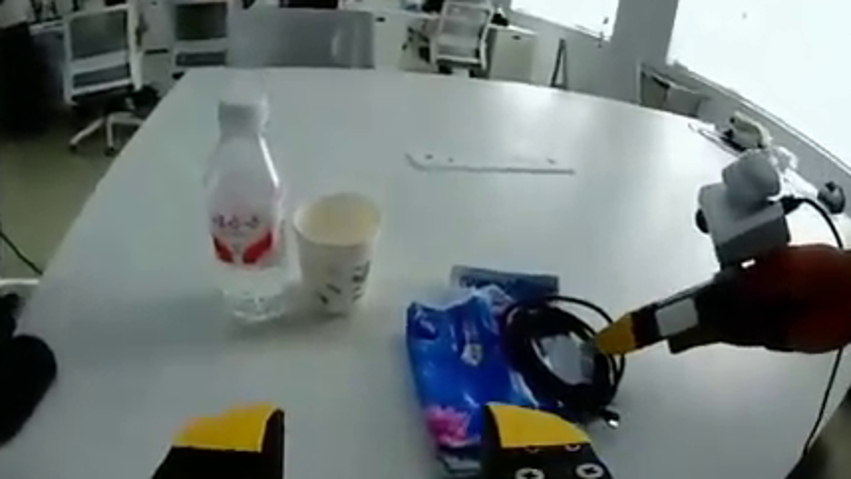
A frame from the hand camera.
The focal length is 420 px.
Based on the photo, the length of the paper cup is estimated at 3.8 in.
In reality, the paper cup is 2.1 in wide.
Between the blue plastic packet and the thin white strip, the lens is nearest to the blue plastic packet.
The z-distance from the camera to the paper cup is 11.4 in.
The estimated depth of the white table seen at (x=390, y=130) from the camera is 27.5 in.
